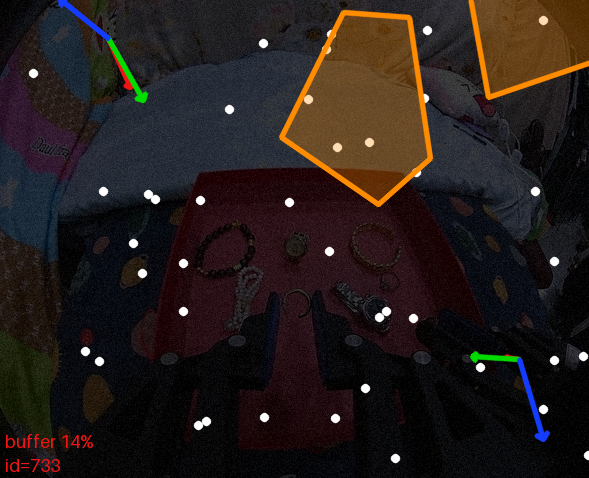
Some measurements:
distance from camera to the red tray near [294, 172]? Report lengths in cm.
23.5 cm

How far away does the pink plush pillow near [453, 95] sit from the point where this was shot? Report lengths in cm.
56.0 cm

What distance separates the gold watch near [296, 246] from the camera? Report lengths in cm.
20.1 cm

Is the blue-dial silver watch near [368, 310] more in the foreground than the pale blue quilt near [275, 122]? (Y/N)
Y

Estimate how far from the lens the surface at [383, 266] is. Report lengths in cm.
20.6 cm

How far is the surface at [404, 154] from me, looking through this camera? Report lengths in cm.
31.4 cm

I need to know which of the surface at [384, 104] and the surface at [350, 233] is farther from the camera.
The surface at [384, 104]

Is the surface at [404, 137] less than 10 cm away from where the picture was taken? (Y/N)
N

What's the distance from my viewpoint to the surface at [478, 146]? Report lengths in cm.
46.0 cm

